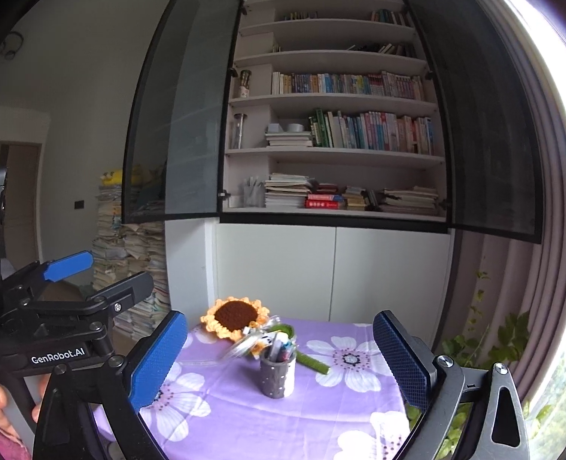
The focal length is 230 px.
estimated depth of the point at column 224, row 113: 97.2 cm.
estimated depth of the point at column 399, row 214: 86.4 cm.
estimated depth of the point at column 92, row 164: 168.2 cm.
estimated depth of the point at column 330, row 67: 100.8 cm.
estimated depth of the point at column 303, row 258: 93.7 cm.
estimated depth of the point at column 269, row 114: 101.0 cm.
